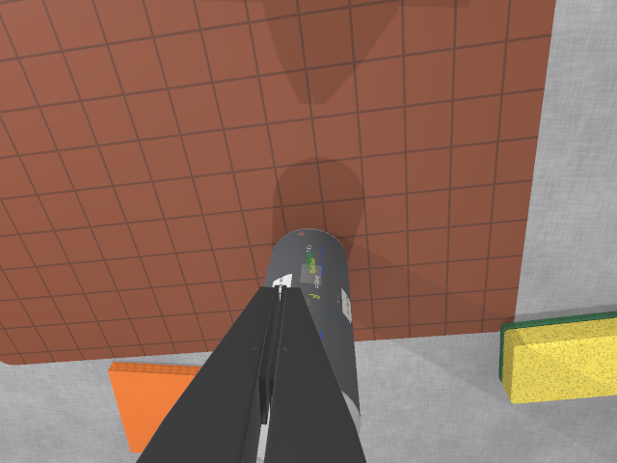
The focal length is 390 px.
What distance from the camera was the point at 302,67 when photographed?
0.218 metres

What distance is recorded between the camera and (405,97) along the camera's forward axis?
0.223 m

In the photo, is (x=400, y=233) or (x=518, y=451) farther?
(x=518, y=451)

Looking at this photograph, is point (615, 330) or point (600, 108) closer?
point (600, 108)

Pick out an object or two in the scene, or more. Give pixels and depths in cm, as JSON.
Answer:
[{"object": "sponge", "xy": [559, 358], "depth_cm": 27.1}]

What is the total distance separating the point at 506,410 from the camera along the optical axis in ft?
1.099

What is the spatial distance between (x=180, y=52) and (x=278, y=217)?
112 millimetres

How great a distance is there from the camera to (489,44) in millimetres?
209

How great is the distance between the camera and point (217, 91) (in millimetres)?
226

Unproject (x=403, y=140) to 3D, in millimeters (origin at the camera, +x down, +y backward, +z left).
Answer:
(-55, -234, -57)

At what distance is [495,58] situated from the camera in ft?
0.696

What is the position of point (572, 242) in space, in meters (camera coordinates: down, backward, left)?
(0.007, -0.260, -0.176)

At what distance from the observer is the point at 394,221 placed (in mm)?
259

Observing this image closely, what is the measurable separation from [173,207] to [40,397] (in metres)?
0.244

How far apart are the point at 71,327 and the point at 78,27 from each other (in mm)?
223

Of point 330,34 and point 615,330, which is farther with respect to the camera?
point 615,330

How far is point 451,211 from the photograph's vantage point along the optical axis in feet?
0.833

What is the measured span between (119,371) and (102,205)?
145 mm
